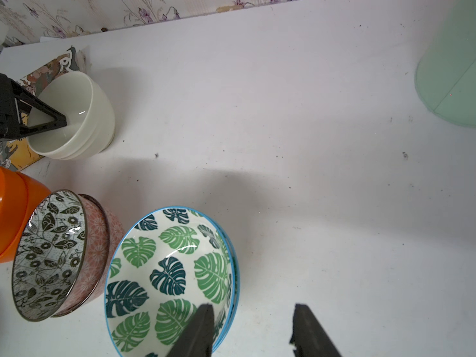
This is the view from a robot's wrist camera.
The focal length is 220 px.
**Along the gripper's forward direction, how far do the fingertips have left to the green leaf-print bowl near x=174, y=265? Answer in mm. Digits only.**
108

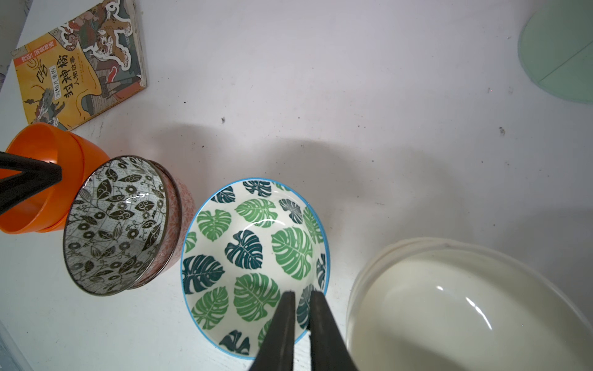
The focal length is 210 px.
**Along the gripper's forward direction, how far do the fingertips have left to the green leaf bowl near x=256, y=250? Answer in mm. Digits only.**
93

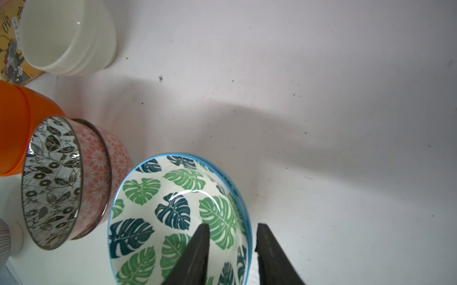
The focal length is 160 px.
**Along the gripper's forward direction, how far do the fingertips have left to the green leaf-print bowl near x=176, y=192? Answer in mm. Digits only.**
64

